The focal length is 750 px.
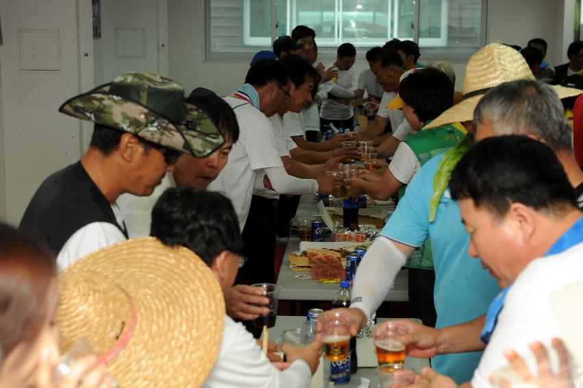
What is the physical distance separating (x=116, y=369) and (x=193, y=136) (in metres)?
0.94

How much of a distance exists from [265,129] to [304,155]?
7.04 feet

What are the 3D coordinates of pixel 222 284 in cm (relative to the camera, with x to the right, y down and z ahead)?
(-18, 24, 197)

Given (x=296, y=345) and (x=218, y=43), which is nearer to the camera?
(x=296, y=345)

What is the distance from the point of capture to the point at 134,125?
6.78 feet

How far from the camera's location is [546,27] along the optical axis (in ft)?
39.2

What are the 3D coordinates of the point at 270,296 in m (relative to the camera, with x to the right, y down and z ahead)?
(-0.07, 0.35, 2.54)

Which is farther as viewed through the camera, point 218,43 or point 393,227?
point 218,43

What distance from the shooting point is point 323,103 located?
9.92m

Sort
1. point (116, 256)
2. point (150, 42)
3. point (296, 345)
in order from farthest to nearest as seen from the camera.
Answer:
point (150, 42) > point (296, 345) > point (116, 256)

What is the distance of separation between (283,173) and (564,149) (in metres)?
2.40

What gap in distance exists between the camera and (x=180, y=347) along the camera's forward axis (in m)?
1.54

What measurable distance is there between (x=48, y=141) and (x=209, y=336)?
487 cm

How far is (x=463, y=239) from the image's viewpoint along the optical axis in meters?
2.36

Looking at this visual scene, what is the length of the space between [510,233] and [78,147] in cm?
511

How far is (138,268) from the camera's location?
1696 mm

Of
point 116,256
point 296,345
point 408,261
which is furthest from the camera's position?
point 408,261

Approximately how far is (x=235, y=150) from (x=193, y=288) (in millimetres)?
2350

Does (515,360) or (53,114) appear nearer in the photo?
(515,360)

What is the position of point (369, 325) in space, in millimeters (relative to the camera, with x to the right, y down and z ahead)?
(290, 490, 2785)

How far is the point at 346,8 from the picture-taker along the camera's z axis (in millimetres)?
12312

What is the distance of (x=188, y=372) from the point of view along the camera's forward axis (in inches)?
60.5

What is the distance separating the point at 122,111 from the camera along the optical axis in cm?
209
